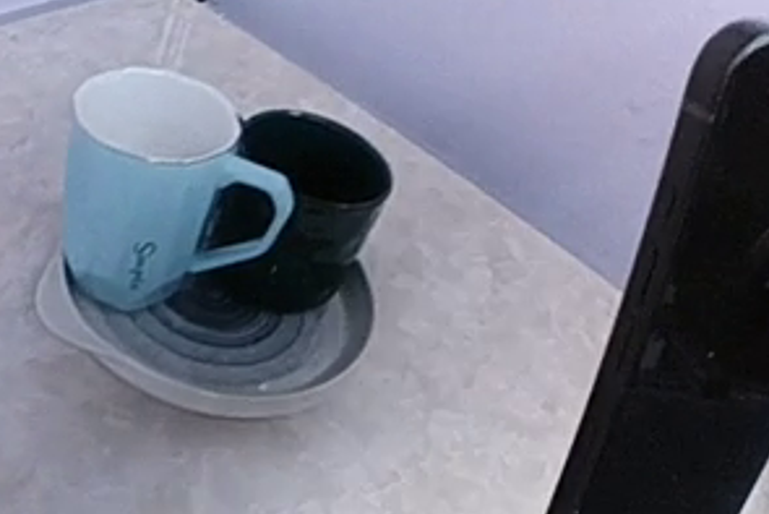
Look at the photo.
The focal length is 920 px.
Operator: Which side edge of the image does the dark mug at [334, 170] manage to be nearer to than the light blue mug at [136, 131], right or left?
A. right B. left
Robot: A.
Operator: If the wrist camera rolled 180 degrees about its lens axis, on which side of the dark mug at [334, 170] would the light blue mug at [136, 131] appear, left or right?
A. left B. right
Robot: B.
